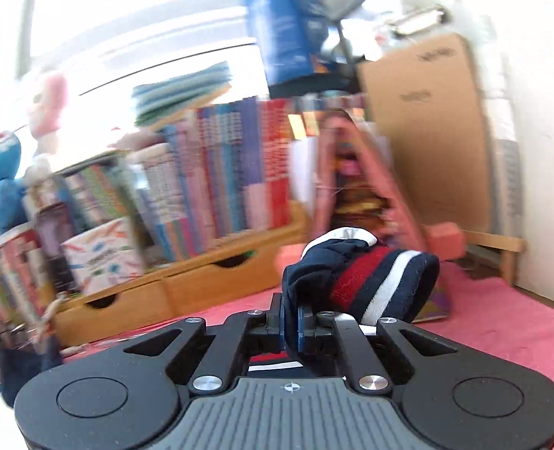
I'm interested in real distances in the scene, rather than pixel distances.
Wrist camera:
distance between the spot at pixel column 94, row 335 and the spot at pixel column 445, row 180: 579 millimetres
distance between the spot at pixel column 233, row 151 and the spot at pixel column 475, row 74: 362 millimetres
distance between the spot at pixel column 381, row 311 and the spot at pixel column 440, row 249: 170 millimetres
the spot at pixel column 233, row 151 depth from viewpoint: 435 millimetres
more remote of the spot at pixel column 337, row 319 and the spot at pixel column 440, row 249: the spot at pixel column 440, row 249
